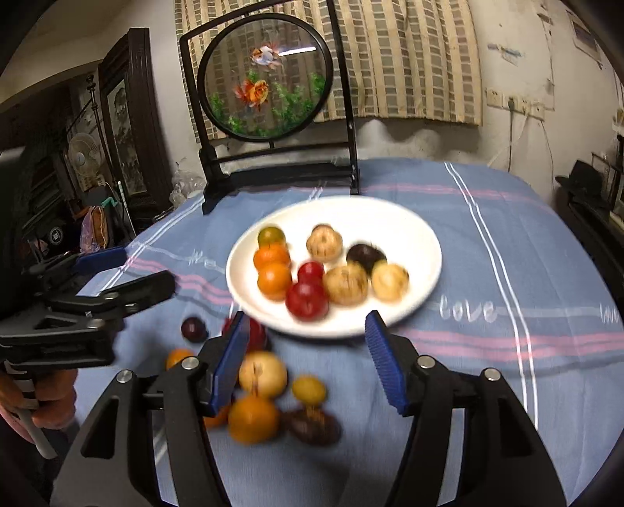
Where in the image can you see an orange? [253, 419]
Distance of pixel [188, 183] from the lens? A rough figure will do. The estimated depth of pixel [188, 183] from the camera is 138 centimetres.
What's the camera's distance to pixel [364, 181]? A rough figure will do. In camera coordinates, pixel [364, 181] has a depth of 49 centimetres.
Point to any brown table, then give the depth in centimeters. The camera can't see the brown table from here.
